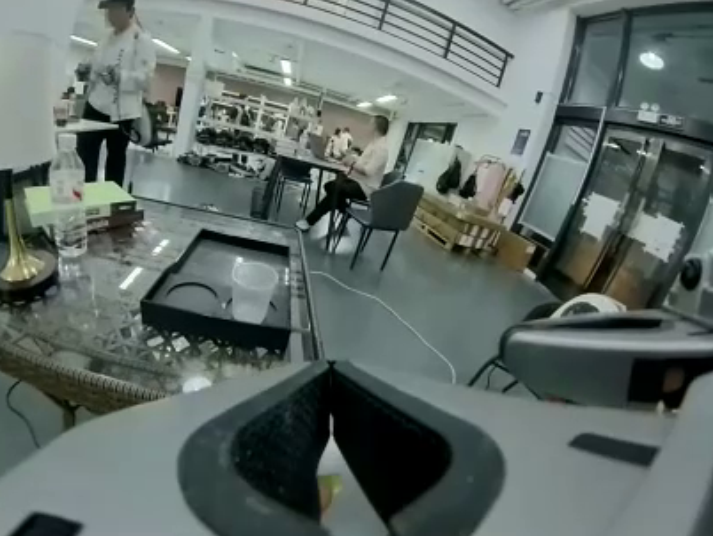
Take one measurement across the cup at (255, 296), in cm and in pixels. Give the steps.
True span ≈ 8.7 cm
Opposite edges: (255, 263), (255, 322)
Span in pixels = 322 - 263 = 59 px
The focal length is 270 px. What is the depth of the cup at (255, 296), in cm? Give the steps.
Distance from the camera = focal length · true span / span in pixels = 270 · 8.7 / 59 = 39.8 cm
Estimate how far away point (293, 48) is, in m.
3.964
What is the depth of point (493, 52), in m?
3.727
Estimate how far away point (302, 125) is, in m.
4.147
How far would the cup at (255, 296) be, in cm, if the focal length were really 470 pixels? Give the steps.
Distance from the camera = focal length · true span / span in pixels = 470 · 8.7 / 59 = 69.3 cm
